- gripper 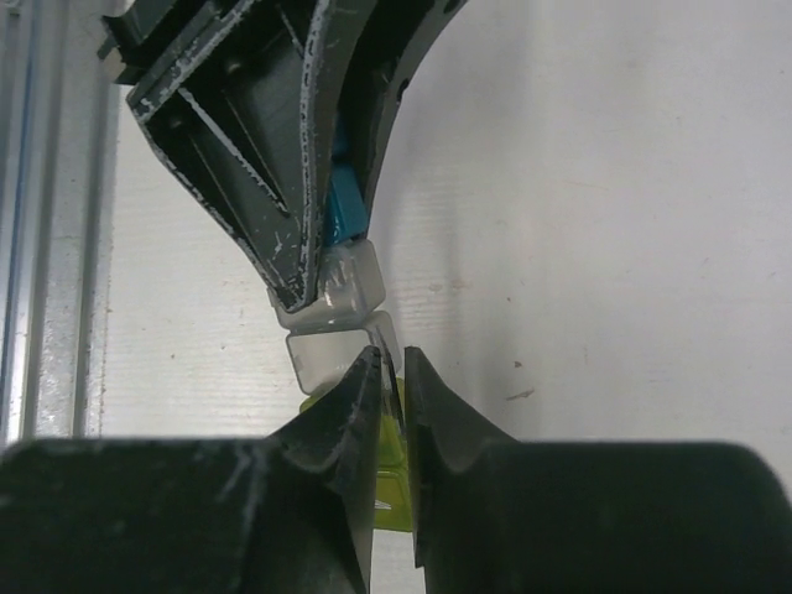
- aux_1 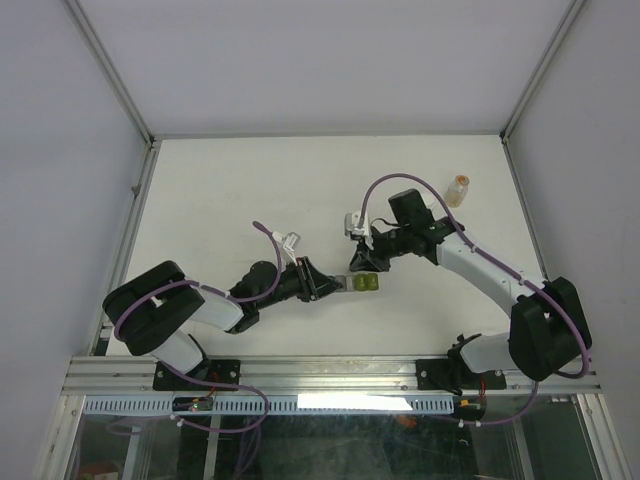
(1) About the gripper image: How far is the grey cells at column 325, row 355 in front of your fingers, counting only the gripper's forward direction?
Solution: 1.4 cm
